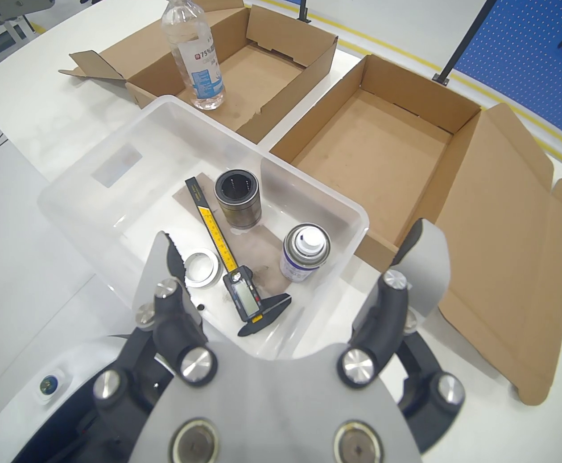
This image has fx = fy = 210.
the can at <306, 255> camera range: 18.3 cm
camera depth of the surface at <391, 140>: 36.4 cm
sensor-to-surface at <244, 54> distance: 44.1 cm
depth at the surface at <121, 198>: 28.8 cm
the surface at <390, 154> depth value: 35.3 cm
the surface at <420, 302> depth: 8.4 cm
straight-line distance the can at <306, 255> to the surface at <299, 402>: 13.3 cm
